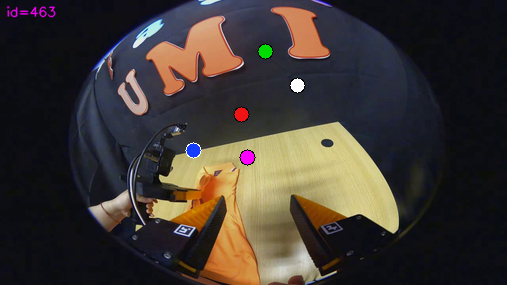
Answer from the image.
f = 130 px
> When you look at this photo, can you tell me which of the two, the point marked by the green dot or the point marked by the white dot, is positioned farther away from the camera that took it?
point marked by the white dot
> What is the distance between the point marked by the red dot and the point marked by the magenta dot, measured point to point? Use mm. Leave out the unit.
205
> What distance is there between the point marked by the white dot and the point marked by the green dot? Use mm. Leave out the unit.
182
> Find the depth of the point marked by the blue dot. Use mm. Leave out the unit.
690
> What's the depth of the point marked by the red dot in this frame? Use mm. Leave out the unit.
519
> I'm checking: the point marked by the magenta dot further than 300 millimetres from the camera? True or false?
true
